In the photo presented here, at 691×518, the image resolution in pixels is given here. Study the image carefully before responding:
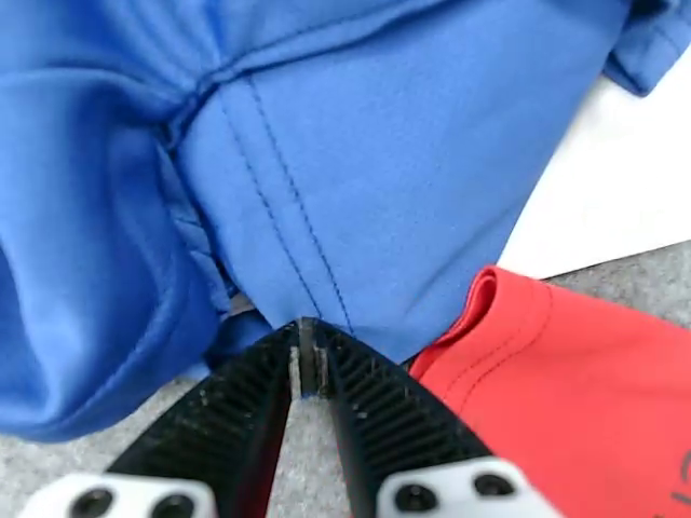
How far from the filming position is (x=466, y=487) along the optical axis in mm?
73

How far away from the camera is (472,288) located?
0.394 feet

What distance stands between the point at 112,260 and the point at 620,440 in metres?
0.142

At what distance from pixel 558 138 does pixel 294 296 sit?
6.5 centimetres

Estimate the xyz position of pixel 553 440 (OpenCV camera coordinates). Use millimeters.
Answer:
(62, 53, 139)

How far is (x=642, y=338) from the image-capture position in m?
0.135

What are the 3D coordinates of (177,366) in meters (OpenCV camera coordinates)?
(-0.031, 0.022, 0.098)

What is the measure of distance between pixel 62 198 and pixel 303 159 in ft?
0.128

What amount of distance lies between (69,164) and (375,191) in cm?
5.1

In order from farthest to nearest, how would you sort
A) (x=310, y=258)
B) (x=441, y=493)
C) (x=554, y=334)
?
(x=554, y=334), (x=310, y=258), (x=441, y=493)

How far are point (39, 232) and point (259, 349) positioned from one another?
53mm

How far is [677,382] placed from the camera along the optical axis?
0.139 metres

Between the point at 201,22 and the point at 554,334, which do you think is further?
the point at 554,334

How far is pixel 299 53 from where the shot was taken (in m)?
0.082

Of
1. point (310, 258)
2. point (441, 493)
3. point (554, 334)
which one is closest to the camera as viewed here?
point (441, 493)

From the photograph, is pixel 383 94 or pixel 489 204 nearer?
pixel 383 94

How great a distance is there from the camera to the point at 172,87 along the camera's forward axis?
0.083 metres

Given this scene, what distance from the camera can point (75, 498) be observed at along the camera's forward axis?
69mm

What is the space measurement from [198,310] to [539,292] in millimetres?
79

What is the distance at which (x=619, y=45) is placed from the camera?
111 millimetres

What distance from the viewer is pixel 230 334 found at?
12.8 cm

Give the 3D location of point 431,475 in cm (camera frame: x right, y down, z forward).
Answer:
(1.5, 3.4, 7.5)
